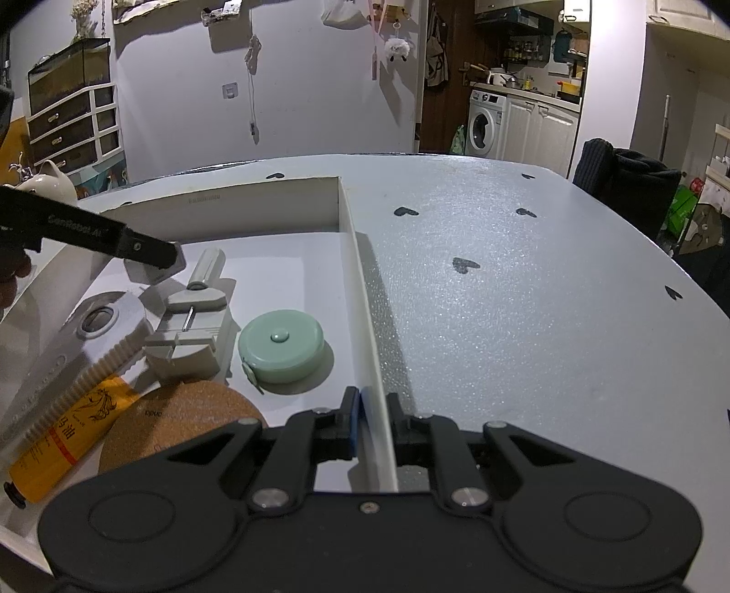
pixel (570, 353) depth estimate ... 20.8 centimetres
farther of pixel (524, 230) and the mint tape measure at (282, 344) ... pixel (524, 230)
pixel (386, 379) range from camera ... 19.3 centimetres
